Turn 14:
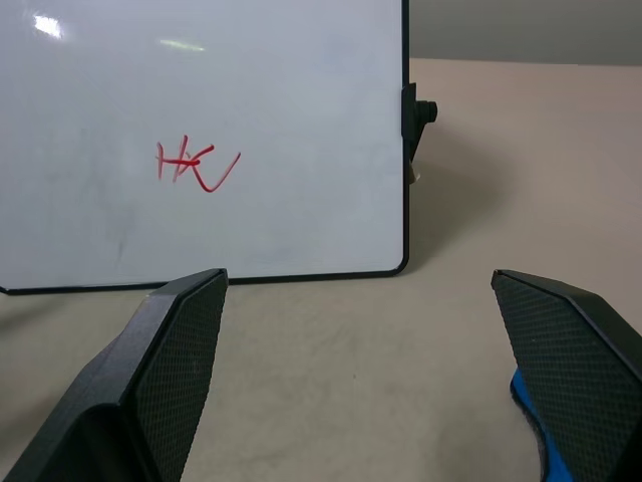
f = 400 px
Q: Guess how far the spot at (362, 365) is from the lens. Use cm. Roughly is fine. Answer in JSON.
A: {"value_cm": 22}
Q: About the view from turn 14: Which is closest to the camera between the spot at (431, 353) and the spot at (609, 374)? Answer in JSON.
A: {"value": "spot at (609, 374)"}
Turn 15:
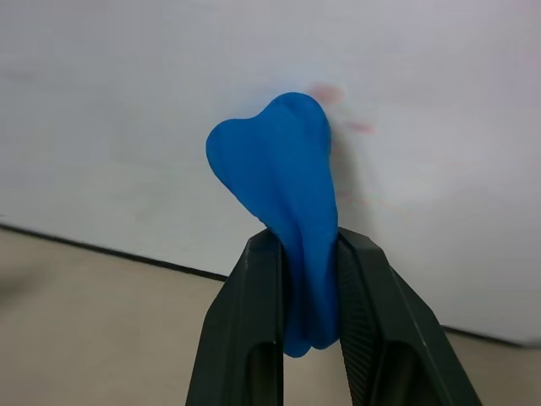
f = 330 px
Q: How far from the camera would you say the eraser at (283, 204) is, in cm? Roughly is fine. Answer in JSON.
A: {"value_cm": 9}
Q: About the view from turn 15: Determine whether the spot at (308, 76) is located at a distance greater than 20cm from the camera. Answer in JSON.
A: {"value": false}
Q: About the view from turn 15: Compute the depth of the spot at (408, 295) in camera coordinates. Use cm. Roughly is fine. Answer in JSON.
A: {"value_cm": 7}
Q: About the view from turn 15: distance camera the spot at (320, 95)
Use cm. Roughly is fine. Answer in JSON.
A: {"value_cm": 10}
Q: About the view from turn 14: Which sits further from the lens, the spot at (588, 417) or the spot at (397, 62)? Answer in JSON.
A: {"value": "spot at (397, 62)"}
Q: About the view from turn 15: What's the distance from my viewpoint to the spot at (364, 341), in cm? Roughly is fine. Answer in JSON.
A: {"value_cm": 7}
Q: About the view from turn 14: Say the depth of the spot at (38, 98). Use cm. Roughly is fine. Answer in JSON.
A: {"value_cm": 24}
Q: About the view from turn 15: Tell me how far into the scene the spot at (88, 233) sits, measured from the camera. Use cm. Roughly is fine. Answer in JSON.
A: {"value_cm": 15}
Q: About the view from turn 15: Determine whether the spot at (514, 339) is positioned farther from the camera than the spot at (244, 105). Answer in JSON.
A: {"value": true}
